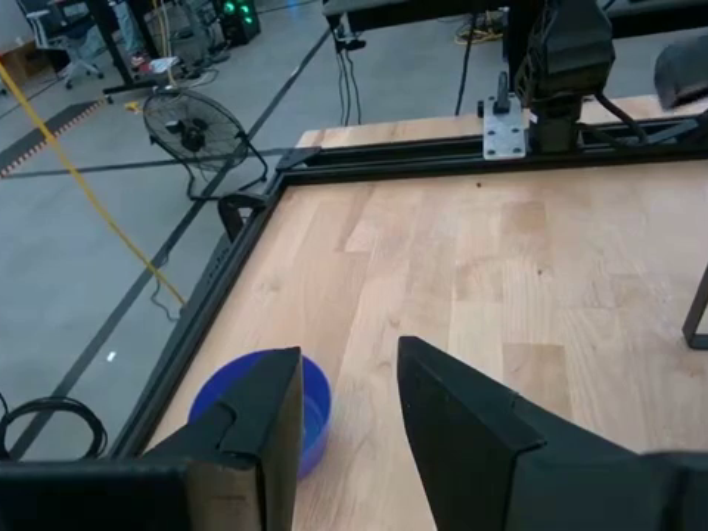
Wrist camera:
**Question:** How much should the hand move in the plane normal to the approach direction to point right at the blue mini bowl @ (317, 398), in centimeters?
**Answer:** 0.4 to the right, 18.4 down

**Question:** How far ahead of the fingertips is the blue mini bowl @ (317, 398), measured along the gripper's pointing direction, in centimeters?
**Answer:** 24.6

